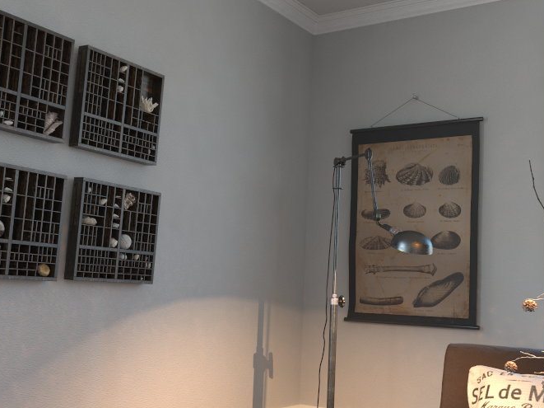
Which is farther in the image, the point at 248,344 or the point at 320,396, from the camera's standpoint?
the point at 320,396

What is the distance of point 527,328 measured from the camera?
374 cm

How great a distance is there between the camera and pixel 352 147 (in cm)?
437

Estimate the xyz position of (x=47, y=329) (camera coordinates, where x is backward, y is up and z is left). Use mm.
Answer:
(-2823, -490, 881)

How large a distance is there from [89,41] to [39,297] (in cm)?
109

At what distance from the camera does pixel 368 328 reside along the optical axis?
422 centimetres

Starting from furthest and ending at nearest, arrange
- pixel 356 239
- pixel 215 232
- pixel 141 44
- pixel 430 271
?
pixel 356 239
pixel 430 271
pixel 215 232
pixel 141 44

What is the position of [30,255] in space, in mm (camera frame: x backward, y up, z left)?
(-2712, -192, 909)

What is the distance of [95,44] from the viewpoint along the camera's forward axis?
10.2 feet

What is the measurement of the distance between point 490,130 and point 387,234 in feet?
2.60

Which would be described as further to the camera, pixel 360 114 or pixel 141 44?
pixel 360 114

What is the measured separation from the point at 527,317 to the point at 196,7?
230 cm

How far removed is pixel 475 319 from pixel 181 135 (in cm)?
180

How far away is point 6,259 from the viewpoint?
2609 millimetres

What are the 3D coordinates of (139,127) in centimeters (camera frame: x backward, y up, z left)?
(-322, 34, 59)

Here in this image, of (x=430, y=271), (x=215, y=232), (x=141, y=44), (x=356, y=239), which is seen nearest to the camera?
(x=141, y=44)

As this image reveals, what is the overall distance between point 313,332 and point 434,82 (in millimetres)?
1627

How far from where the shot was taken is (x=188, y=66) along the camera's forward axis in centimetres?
361

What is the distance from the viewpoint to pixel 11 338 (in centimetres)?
268

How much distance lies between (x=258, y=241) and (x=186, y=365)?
867 mm

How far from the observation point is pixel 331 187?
176 inches

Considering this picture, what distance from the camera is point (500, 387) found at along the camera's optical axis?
118 inches

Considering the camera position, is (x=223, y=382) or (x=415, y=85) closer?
(x=223, y=382)
